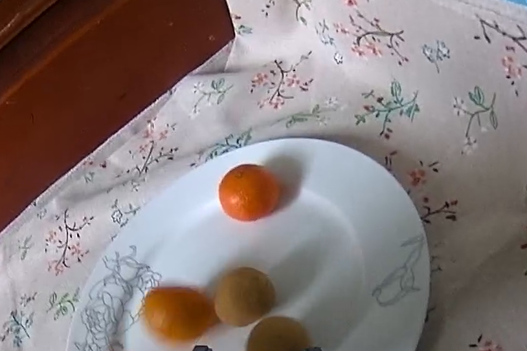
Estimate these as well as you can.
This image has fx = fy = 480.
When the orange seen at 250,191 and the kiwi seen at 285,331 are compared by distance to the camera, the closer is the kiwi.
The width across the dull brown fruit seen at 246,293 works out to 1.1in.
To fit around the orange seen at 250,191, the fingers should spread 1.3in.
